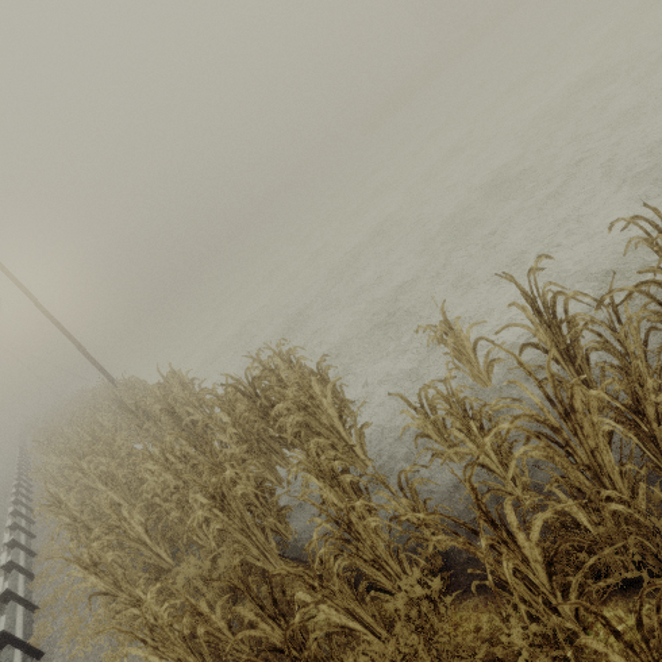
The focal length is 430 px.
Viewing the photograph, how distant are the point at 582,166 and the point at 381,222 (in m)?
8.69

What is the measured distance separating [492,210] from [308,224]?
2339cm

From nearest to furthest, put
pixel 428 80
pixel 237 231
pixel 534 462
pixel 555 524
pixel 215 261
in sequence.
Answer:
pixel 555 524
pixel 534 462
pixel 428 80
pixel 215 261
pixel 237 231

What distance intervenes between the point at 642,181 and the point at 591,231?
129cm

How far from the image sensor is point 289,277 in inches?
855

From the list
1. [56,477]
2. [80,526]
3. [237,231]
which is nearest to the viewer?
[80,526]

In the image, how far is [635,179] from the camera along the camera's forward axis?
8230mm

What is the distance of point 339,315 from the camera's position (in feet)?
40.7

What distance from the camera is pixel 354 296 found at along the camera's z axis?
42.2 feet

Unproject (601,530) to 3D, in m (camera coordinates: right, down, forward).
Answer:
(1.85, 1.38, 3.02)

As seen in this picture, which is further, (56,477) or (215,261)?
(215,261)

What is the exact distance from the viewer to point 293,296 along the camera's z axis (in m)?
17.7

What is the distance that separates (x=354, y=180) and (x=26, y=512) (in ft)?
100.0

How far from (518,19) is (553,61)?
28326mm

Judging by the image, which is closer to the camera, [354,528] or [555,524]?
[555,524]

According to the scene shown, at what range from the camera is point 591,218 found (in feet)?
26.6

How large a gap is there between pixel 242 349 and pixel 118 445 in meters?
6.74

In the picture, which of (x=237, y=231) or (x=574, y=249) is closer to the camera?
(x=574, y=249)

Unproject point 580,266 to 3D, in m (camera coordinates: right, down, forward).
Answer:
(3.85, -0.97, 7.18)

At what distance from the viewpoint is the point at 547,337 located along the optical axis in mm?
4408

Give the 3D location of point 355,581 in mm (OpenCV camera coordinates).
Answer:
(277, 2890, 4791)
